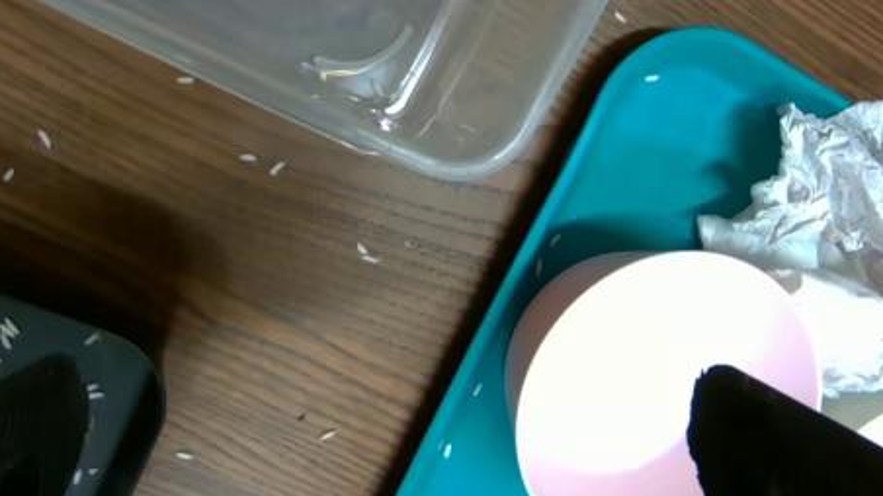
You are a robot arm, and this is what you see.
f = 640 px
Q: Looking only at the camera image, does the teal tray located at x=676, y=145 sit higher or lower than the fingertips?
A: Higher.
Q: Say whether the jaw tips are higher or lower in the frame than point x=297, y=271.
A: Lower.
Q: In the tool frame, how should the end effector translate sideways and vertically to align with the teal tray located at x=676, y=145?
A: Right 12.0cm, down 3.7cm.
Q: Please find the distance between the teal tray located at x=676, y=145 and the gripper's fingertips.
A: About 21.2cm.
